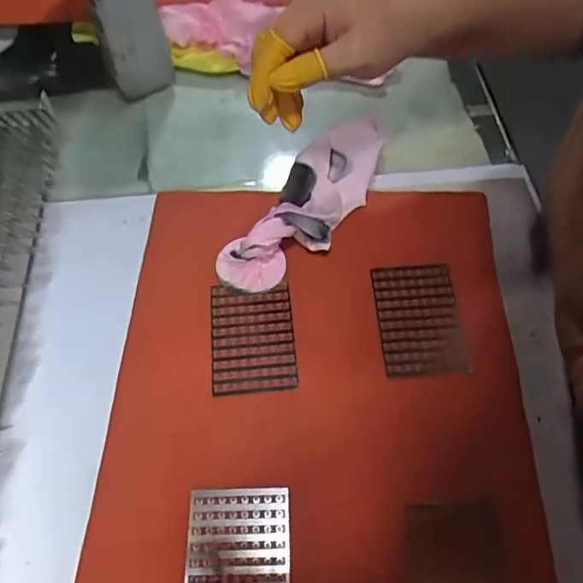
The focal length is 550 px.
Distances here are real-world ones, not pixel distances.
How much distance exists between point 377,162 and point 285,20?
0.16 meters

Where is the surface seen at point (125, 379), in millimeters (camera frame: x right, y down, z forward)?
(-110, 58, 362)

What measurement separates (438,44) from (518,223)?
15.2 centimetres

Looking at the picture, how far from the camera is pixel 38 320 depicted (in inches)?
15.67

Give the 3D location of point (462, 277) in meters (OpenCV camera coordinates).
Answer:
(0.129, -0.011, 0.413)

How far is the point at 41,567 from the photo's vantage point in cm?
31.3

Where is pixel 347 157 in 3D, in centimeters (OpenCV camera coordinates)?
(4.7, -11.2, 45.8)

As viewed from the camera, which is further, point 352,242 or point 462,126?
point 462,126

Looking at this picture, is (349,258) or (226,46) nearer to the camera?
(349,258)

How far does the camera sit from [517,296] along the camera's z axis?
39.0 centimetres

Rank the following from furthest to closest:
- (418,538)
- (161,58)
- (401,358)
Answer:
(161,58), (401,358), (418,538)

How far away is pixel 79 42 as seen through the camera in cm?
58.9

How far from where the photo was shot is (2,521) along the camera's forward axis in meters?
0.32

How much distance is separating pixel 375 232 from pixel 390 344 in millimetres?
101

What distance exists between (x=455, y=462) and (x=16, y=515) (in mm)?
264

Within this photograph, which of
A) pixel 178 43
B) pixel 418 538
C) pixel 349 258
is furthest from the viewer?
pixel 178 43

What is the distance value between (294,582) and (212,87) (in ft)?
1.42

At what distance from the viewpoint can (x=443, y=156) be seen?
474mm

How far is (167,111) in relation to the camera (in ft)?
1.71

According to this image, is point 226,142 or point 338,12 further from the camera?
point 226,142

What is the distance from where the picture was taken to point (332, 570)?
306 millimetres

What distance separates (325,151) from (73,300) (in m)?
0.23

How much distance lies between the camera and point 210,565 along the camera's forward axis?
0.30 m
